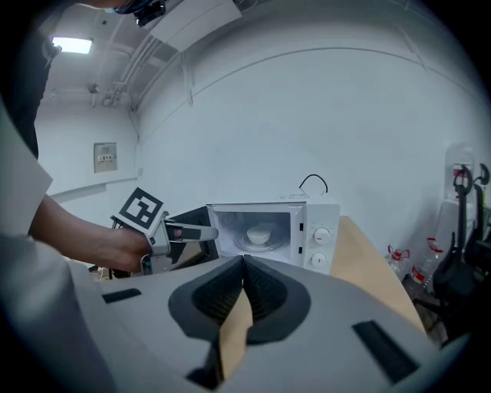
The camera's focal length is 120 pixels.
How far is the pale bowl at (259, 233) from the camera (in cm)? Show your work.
Physical size: about 8.9 cm
Edge pixels: (249, 238), (271, 231)
Apparent size = sqrt((271 - 249)^2 + (238 - 231)^2) = 23 px
Depth = focal length * physical size / apparent size = 120 * 8.9 / 23 = 46.4 cm
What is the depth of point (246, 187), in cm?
90.7
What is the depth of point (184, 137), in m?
1.088
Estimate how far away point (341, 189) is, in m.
0.637
